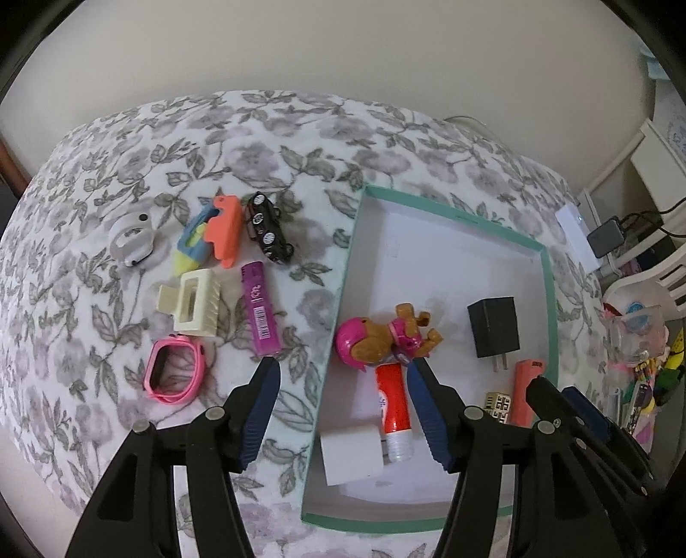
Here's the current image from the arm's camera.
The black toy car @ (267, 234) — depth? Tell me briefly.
0.207m from the camera.

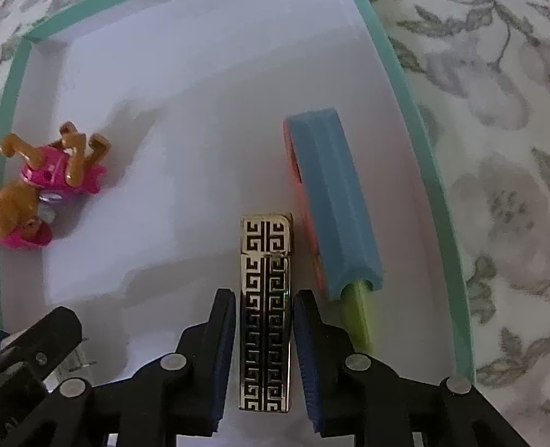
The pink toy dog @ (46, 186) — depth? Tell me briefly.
0.137m from the camera.

